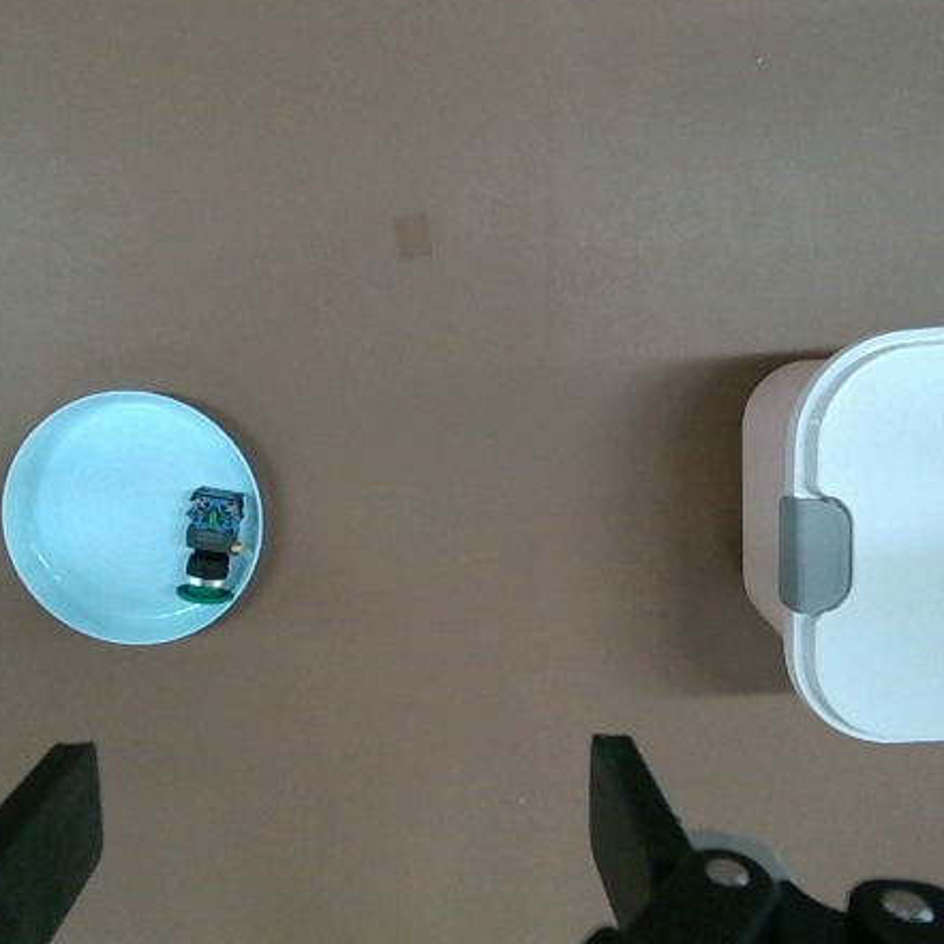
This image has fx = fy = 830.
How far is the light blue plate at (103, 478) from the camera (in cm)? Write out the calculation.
Actual size ~ 18.3 cm
Opposite edges: (132, 392), (132, 643)
Size in pixels = 643 - 392 = 251 px
Distance = focal length * actual size / size in pixels = 830 * 18.3 / 251 = 60.5 cm
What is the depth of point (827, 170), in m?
0.575
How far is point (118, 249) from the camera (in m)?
0.580
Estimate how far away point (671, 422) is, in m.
0.599
